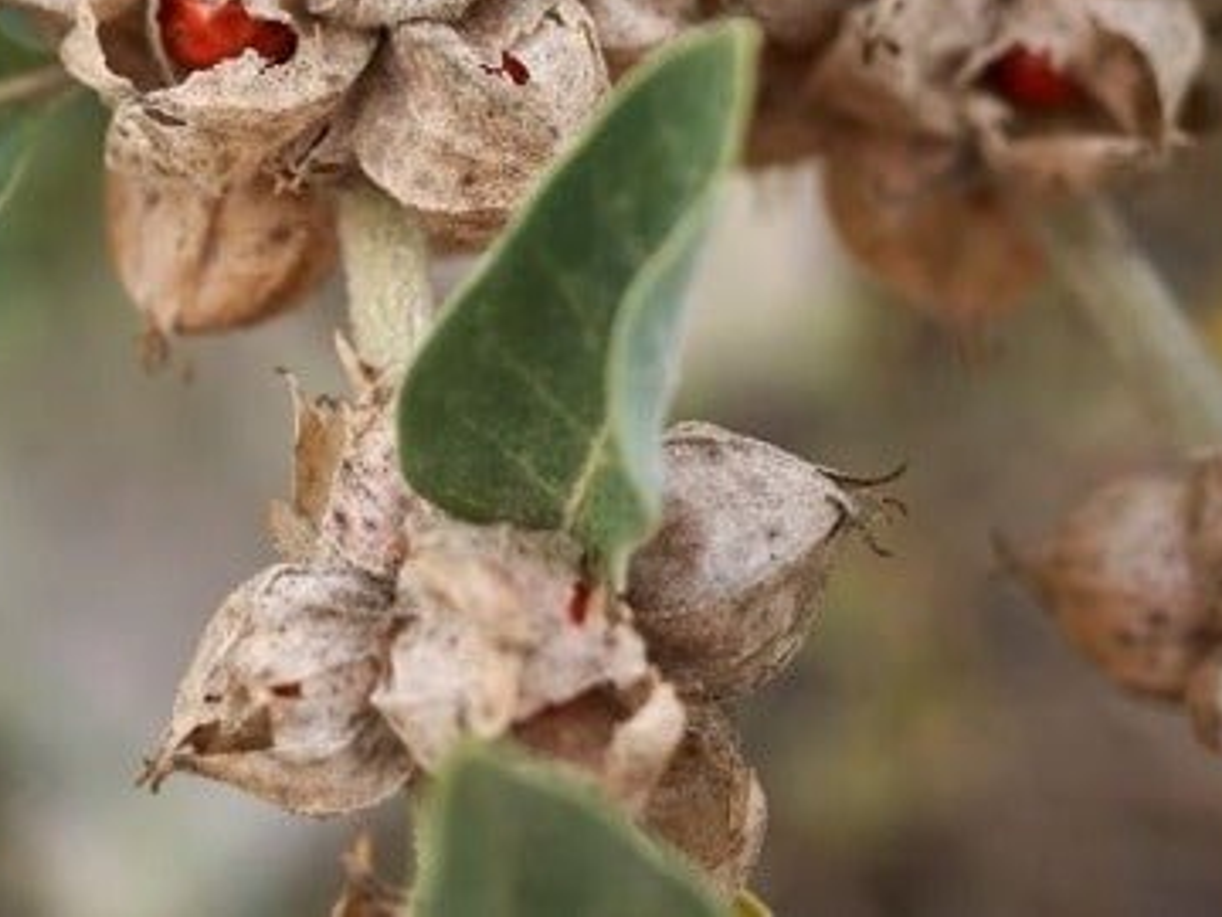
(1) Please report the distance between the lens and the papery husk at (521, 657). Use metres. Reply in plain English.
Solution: About 0.225 metres.
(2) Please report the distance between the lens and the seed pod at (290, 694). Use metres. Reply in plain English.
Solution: About 0.232 metres.
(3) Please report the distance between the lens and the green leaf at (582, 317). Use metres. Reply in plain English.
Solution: About 0.220 metres.
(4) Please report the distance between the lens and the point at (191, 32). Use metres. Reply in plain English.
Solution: About 0.250 metres.
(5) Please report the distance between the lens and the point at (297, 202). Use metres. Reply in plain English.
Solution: About 0.259 metres.
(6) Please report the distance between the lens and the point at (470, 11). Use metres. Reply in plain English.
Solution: About 0.247 metres.
